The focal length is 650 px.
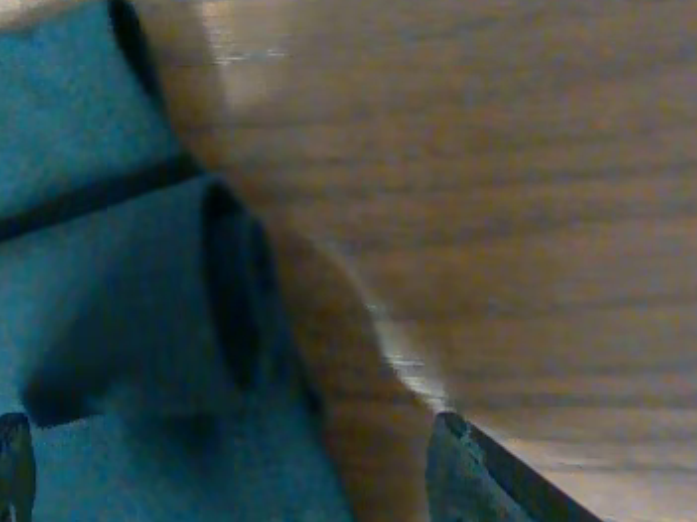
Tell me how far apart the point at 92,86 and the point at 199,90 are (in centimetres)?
1.8

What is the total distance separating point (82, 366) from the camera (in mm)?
104

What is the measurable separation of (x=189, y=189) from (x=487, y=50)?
0.049 meters

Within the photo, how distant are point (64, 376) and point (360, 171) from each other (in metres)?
0.060

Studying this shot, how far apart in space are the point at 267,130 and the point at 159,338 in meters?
0.038

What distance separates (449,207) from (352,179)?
0.61 inches

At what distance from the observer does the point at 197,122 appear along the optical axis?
0.104m

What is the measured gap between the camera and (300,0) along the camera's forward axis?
0.098 m

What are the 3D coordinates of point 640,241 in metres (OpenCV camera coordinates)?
(0.041, -0.003, 0.103)

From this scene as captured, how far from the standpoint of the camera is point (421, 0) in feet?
0.319

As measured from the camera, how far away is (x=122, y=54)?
100mm

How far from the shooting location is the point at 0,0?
0.102 m

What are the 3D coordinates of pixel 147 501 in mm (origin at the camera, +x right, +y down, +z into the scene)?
(-37, 45, 116)

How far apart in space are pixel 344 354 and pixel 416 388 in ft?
0.041

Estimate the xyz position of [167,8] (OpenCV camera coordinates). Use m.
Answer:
(-0.029, -0.041, 0.100)

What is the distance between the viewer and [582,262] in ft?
0.340

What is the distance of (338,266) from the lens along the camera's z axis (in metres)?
0.107

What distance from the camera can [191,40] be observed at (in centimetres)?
10.1
